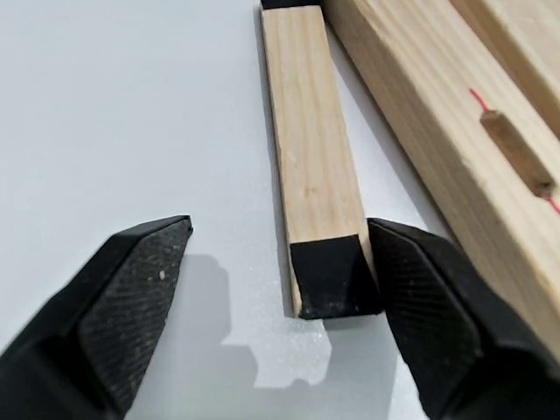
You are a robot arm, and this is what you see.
In terms of distance from the camera, does pixel (x=520, y=106) exceed pixel (x=354, y=41)?
no
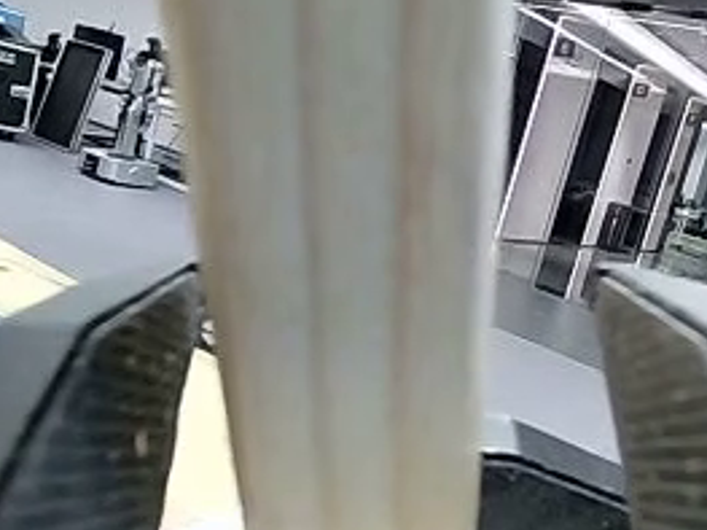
In terms of distance from the camera, does pixel (x=627, y=334) exceed pixel (x=418, y=364)?
yes
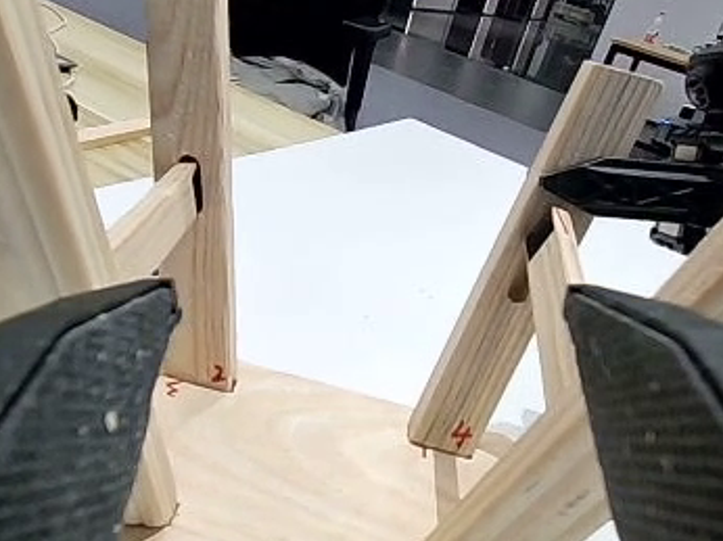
In terms of distance from the camera, does pixel (x=444, y=389) exceed pixel (x=569, y=494)?
yes
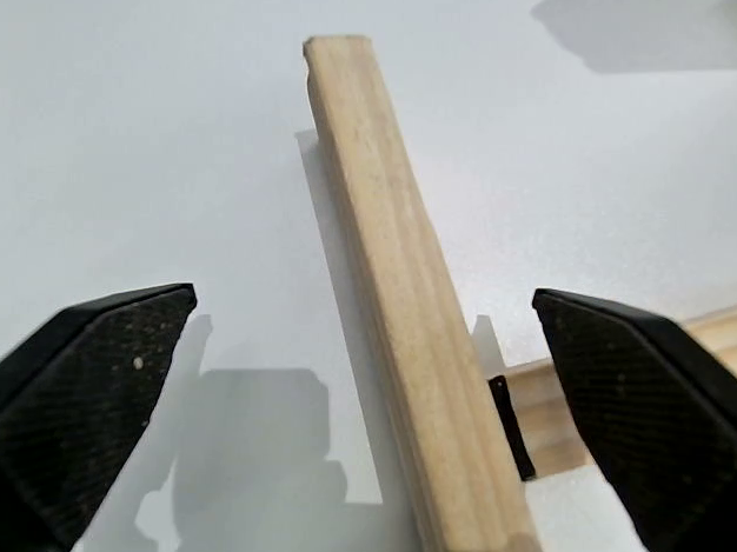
In terms of distance from the camera, does pixel (x=194, y=356) exceed pixel (x=327, y=33)?
no
